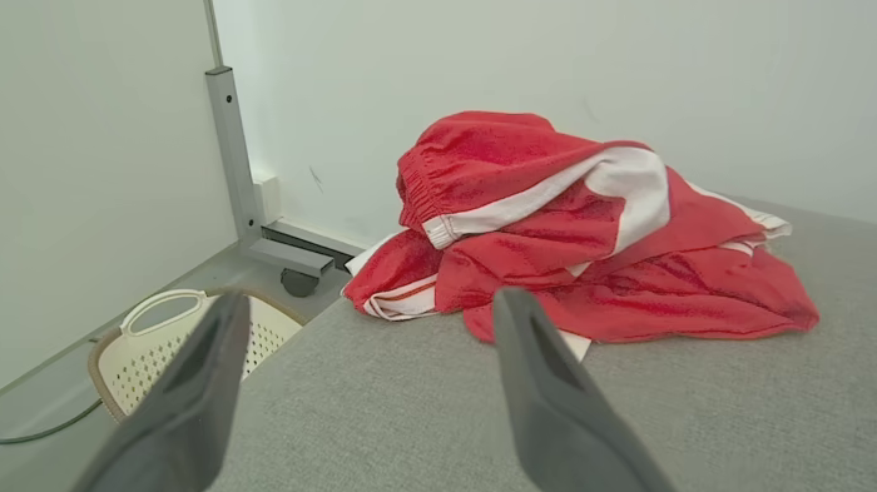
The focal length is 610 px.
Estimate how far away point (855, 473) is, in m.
0.27
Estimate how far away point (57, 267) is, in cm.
80.6
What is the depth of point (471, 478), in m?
0.30
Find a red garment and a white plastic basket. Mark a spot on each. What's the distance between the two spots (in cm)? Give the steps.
Red garment: pixel (555, 213), depth ≈ 37.0 cm
White plastic basket: pixel (132, 354), depth ≈ 76.4 cm
Difference in the image plane ≈ 43.1 cm
Depth difference = 76.4 − 37.0 = 39.4 cm
Straight-line distance = √(difference in the image plane² + depth difference²) = √(43.1² + 39.4²) = 58.4 cm
